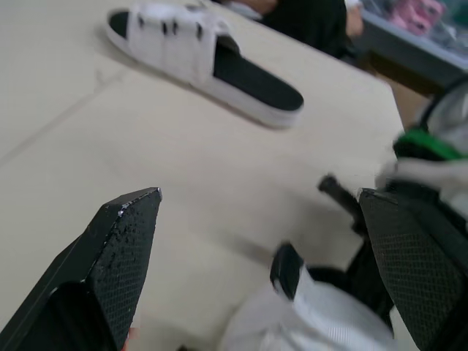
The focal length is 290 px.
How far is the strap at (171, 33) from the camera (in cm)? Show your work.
Physical span: about 10.2 cm
Edges: (130, 14), (214, 54)
Span in the image = sqrt((214 - 130)^2 + (54 - 14)^2) = 93 px
Distance from the camera = focal length * physical span / span in the image = 290 * 10.2 / 93 = 31.8 cm
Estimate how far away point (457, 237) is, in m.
0.064
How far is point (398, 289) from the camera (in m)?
0.078
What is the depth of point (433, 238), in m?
0.065
